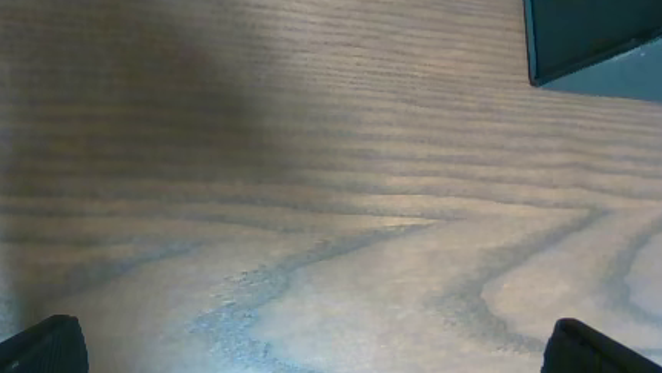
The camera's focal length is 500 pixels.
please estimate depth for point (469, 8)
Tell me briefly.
Its depth is about 26.0 cm.
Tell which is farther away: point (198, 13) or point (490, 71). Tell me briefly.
Point (490, 71) is deeper.
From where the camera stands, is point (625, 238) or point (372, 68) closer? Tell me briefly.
Point (372, 68) is closest.
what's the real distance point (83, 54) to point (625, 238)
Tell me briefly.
Just about 28.8 cm.
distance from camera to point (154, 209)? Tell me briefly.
Somewhere near 19.1 cm.
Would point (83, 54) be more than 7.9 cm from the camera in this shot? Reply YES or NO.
YES
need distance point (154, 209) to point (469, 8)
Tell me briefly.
Looks like 18.7 cm.
